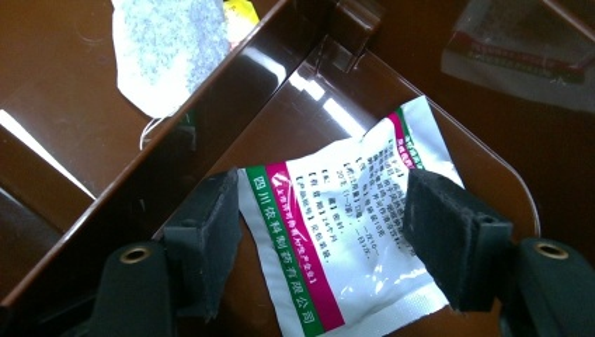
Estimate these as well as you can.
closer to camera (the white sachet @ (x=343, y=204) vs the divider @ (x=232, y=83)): the divider
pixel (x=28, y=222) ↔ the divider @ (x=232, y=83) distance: 8 cm
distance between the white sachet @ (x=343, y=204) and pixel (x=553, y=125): 7 cm
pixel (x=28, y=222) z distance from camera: 10 cm
